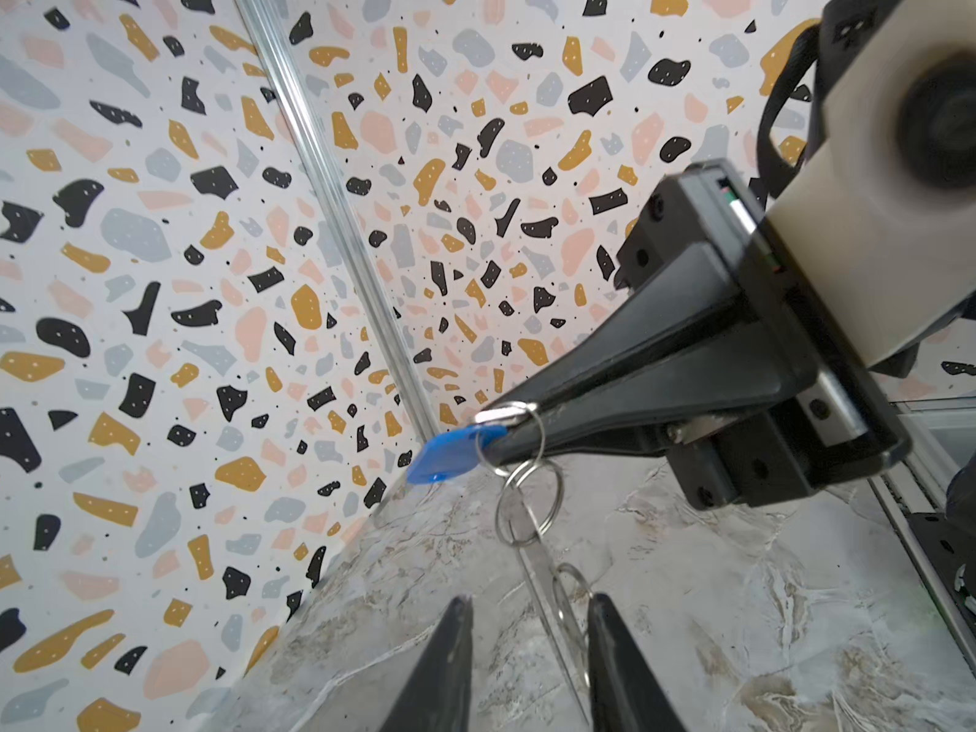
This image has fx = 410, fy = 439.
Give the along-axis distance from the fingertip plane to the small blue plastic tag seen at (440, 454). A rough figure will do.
34 millimeters.
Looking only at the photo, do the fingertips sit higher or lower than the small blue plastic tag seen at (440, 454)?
Lower.
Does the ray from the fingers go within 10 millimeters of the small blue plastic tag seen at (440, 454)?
No.
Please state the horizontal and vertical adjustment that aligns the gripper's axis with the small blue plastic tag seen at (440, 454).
Left 23 millimeters, up 21 millimeters.
